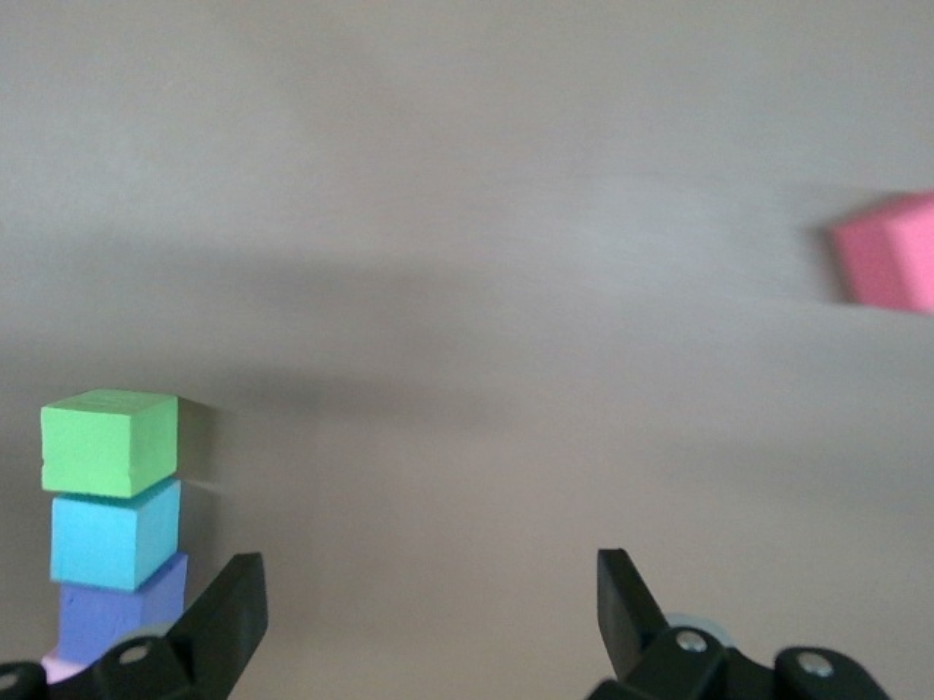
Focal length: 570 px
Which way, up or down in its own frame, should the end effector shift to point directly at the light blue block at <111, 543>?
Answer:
For pointing at the light blue block at <111, 543>, the required vertical shift in the gripper's frame is down.
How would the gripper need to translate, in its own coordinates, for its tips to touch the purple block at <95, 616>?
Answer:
It's 9.6 inches left, 5.7 inches down and 8.0 inches forward.
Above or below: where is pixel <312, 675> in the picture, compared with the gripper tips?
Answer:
In the picture, pixel <312, 675> is below the gripper tips.
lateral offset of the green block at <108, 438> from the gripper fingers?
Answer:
Best guess: 8.8 inches left.
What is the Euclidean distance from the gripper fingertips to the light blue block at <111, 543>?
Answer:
It's 12.6 inches.
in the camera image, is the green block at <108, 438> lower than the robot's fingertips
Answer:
No.
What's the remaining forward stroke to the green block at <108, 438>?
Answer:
Roughly 7.9 inches ahead of the tips.
